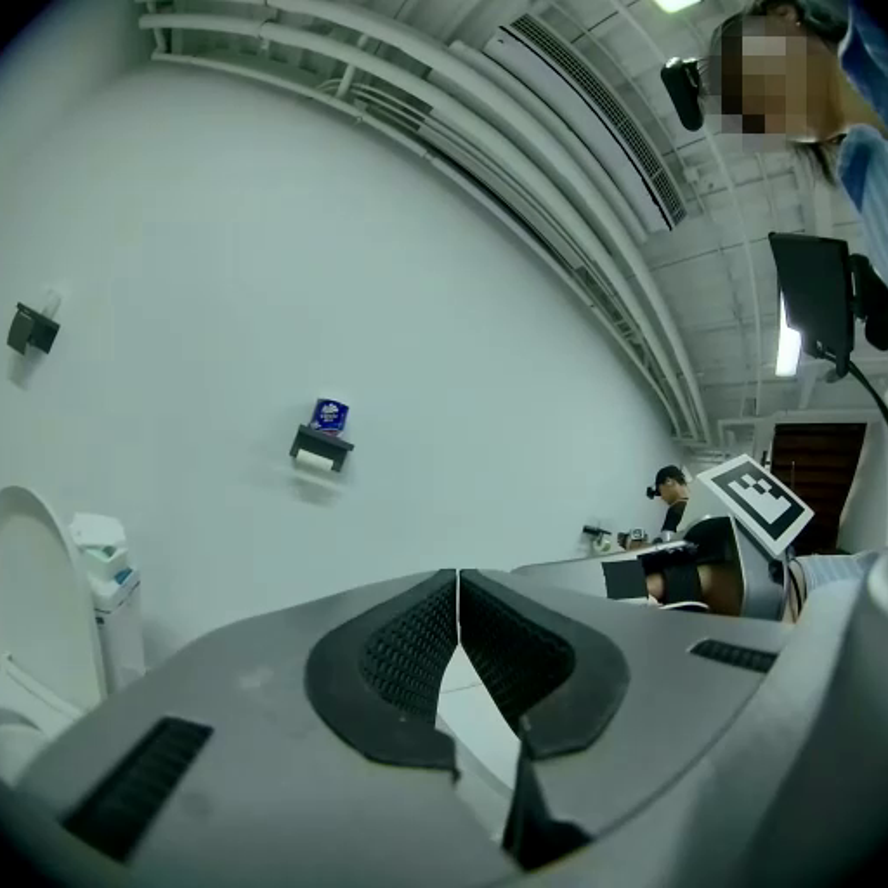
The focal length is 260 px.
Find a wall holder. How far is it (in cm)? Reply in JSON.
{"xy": [326, 444], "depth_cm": 77.1}
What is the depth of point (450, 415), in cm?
104.2
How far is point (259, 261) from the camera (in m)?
0.638
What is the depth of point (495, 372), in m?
1.171
